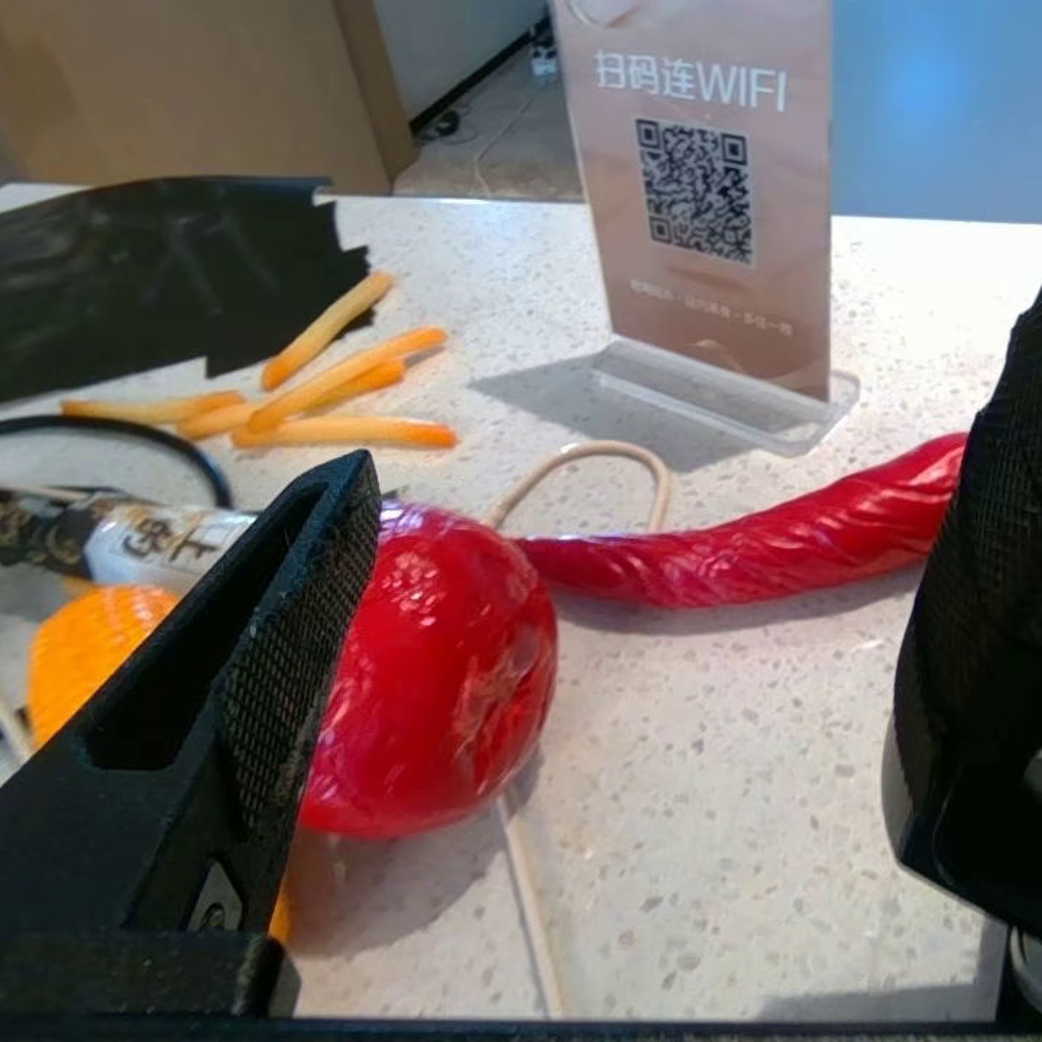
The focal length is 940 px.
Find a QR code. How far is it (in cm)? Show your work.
Pixel: (698, 185)
Edges: (692, 126), (698, 251)
Size in pixels = √((698 − 692)² + (251 − 126)²) = 125 px
Real size ≈ 4.1 cm
Depth = focal length × real size / size in pixels = 940 × 4.1 / 125 = 30.8 cm
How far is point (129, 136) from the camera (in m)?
1.95
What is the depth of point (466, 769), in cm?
20.1
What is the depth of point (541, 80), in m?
3.20
